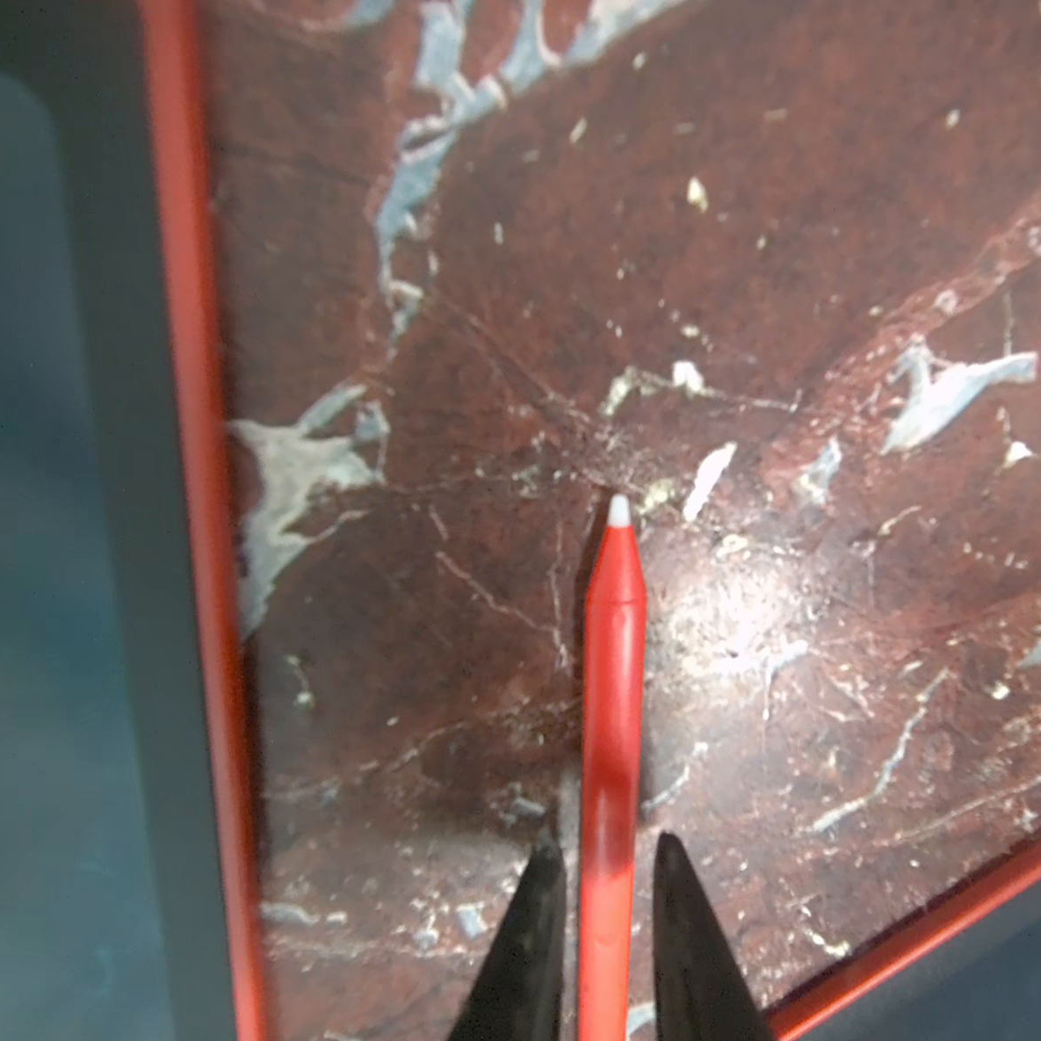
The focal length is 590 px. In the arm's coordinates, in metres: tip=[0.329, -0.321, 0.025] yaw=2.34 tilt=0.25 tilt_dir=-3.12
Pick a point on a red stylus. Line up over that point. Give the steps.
Red stylus: pixel (617, 602)
Spot straight below the gripper: (606, 858)
Offset right in the picture ≈ 0.002 m
Offset up in the picture ≈ 0.042 m
Picture right, in the arm's axes = (cos(yaw), sin(yaw)) = (cos(2.34), sin(2.34)) = (-0.696, 0.718)
Picture up, in the arm's axes = (-sin(yaw), cos(yaw)) = (-0.718, -0.696)
Move = offset right × picture right + offset up × picture up = 0.002 × (-0.696, 0.718) + 0.042 × (-0.718, -0.696) = (-0.032, -0.028) m
Target = tip + move = (0.329, -0.321) + (-0.032, -0.028) = (0.297, -0.349) m
Distance to move = √((-0.032)² + (-0.028)²) = 0.043 m
Lined up already (within 0.02 m)? 0.043 ≥ 0.02, so no
